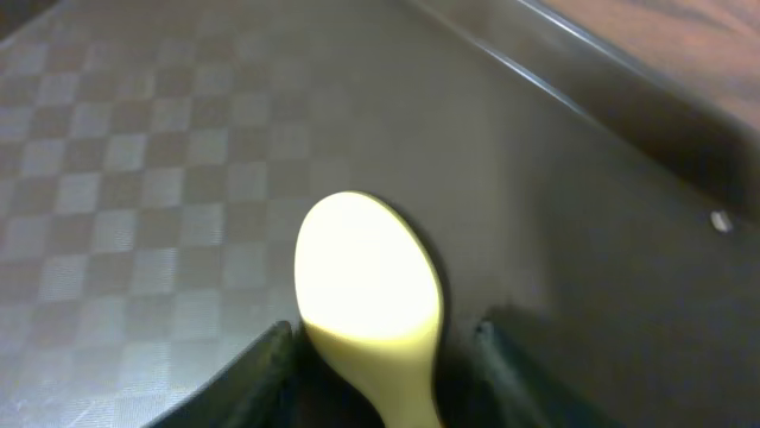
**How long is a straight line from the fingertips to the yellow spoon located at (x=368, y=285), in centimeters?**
1.7

